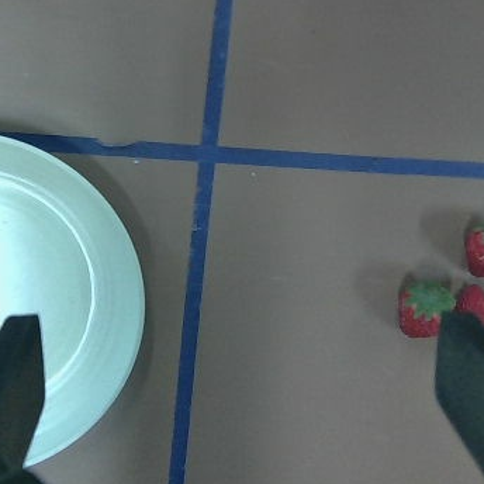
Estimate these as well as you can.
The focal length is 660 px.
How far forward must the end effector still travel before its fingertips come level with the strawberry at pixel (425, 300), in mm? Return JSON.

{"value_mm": 214}

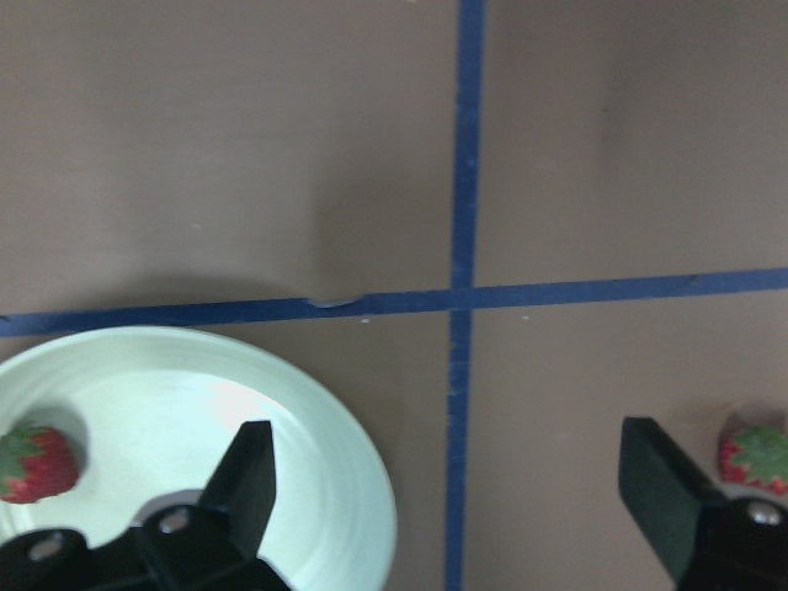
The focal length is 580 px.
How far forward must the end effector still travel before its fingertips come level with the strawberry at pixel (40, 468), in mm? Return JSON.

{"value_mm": 58}

